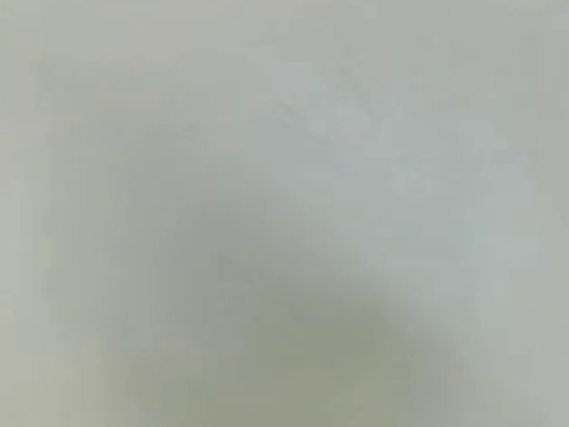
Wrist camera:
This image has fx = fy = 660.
| point (0, 236) observed depth | 12.1 inches |
| point (378, 119)–point (0, 236) distance | 7.5 inches |
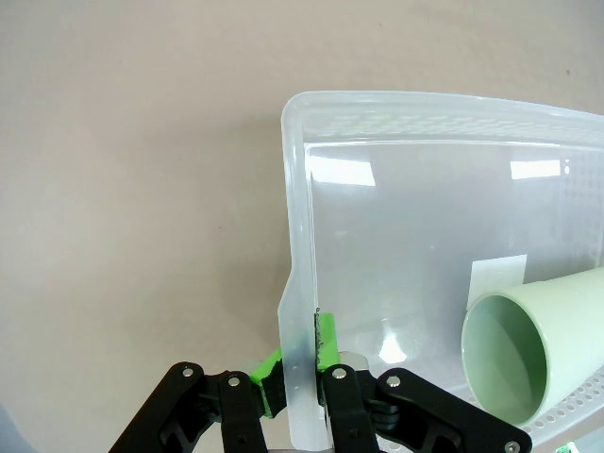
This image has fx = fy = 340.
| point (246, 276) observed depth | 9.2 inches |
| point (511, 278)–point (282, 208) distance | 6.3 inches |
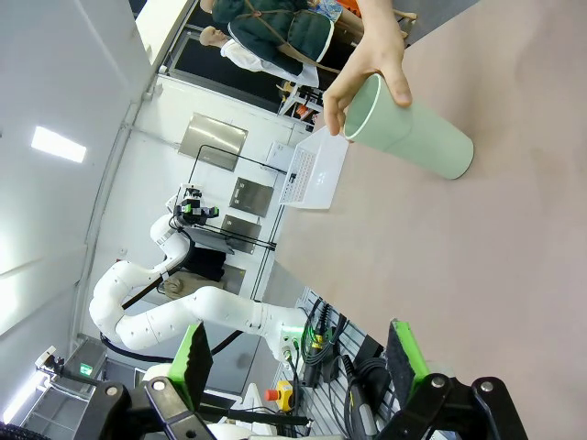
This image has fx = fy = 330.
| point (59, 270) observed depth | 116.2 inches |
| point (373, 335)–point (59, 270) distance | 142.5 inches |
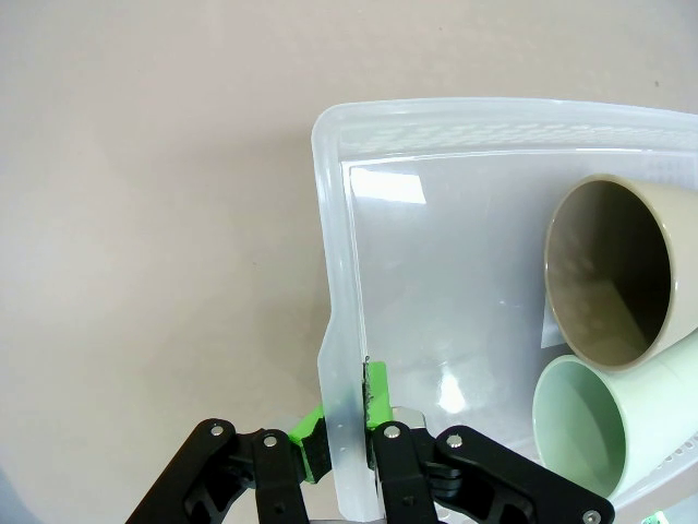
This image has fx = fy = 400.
| point (190, 321) observed depth | 9.3 inches |
| point (93, 105)–point (190, 321) distance | 6.2 inches |
